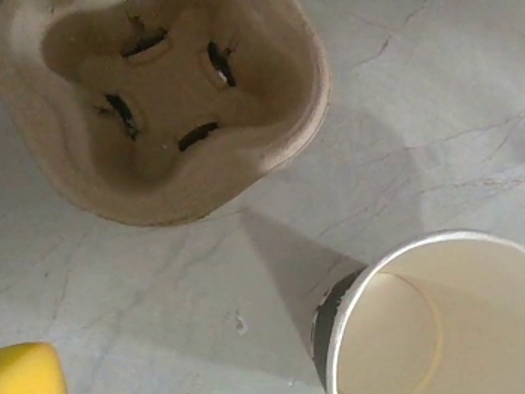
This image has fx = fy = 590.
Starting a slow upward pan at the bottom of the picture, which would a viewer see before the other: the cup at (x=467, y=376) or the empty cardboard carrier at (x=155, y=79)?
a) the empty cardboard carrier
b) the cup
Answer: b
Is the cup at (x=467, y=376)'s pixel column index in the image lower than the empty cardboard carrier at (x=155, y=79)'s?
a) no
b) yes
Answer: a
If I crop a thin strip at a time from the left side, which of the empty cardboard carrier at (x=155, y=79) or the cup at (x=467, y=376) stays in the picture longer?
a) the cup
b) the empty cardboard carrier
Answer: a
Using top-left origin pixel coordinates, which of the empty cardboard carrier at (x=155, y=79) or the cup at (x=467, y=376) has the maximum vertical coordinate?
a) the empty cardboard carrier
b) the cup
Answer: b
